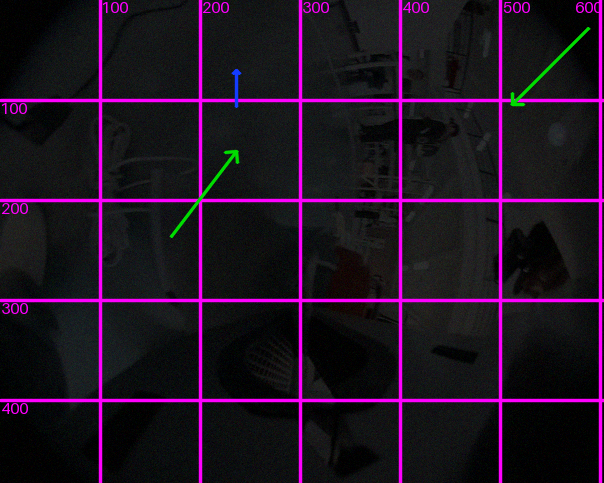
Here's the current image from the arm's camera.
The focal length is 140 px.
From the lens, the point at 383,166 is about 3343 mm away.
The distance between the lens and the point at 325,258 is 217 mm.
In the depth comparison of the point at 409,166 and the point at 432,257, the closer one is the point at 409,166.
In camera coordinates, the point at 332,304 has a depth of 184 mm.
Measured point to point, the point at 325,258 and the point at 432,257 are 4616 mm apart.
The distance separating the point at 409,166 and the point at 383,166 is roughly 734 mm.
